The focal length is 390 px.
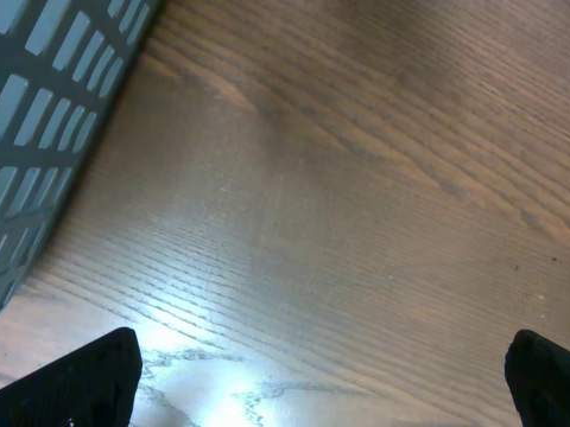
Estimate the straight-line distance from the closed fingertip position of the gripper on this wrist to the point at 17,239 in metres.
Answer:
0.211

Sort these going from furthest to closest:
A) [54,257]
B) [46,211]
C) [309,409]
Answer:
1. [309,409]
2. [54,257]
3. [46,211]

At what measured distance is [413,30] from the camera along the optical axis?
302mm

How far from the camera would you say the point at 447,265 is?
316mm

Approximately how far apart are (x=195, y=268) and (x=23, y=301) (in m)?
0.119

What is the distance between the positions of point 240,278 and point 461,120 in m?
0.222

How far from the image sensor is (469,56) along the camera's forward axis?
1.010 feet

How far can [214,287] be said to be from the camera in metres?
0.298

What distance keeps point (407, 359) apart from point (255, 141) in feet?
0.721

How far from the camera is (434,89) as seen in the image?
306mm

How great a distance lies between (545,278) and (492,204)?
0.088 metres

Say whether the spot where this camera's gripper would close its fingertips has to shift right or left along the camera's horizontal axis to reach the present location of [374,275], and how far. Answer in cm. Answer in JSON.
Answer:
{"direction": "right", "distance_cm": 6.6}

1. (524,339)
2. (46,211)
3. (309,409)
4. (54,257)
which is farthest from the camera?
(309,409)

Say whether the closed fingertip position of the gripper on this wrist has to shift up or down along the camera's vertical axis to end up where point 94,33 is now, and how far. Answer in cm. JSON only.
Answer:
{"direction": "up", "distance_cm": 12.7}

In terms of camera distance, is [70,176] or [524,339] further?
[70,176]

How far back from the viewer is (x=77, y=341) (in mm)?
291

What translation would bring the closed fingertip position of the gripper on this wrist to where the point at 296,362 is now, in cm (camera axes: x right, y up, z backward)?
(0.1, -8.5, -21.3)

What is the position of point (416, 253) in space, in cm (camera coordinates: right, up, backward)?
(10.9, -3.3, -31.3)

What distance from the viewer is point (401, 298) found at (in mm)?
314

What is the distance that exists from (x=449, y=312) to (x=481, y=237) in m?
0.070

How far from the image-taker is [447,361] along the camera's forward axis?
1.055 ft

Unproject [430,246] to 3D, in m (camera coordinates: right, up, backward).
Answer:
(0.122, -0.027, -0.314)

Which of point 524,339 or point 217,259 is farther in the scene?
point 217,259

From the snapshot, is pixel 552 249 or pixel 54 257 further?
pixel 552 249

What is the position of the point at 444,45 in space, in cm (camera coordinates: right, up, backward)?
(13.1, 13.8, -30.5)

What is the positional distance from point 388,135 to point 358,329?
160mm

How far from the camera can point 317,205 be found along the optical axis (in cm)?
30.3
